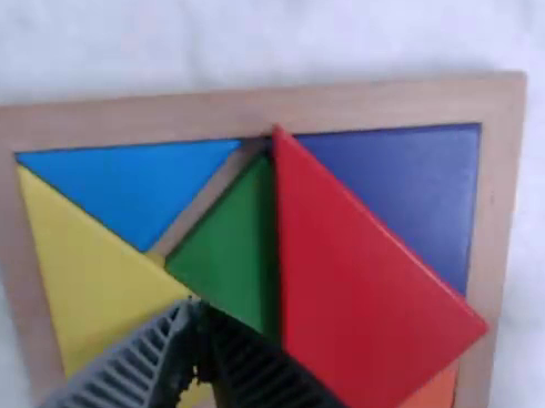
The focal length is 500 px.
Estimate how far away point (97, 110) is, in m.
0.117
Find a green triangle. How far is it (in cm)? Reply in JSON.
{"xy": [233, 245], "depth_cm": 12.6}
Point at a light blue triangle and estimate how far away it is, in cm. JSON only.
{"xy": [133, 184], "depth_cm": 12.3}
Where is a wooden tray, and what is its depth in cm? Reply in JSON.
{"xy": [239, 105], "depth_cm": 11.6}
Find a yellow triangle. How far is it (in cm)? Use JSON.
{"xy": [89, 274], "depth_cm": 13.0}
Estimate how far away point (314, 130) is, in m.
0.117
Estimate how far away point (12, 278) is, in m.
0.130
